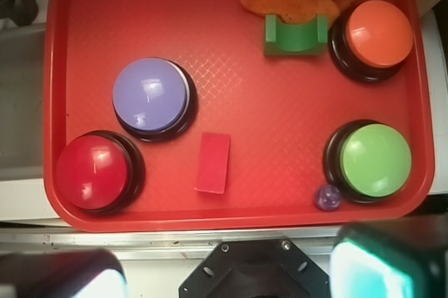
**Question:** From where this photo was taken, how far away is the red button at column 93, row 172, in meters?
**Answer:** about 0.250 m

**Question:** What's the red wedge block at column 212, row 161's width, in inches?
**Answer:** about 1.1 in

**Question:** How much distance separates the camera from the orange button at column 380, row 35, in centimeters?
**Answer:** about 26.6 cm

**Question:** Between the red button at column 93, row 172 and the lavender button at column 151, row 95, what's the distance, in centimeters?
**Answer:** about 8.9 cm

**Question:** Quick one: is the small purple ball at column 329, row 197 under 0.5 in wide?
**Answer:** no

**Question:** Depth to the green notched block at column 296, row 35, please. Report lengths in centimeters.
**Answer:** about 28.1 cm

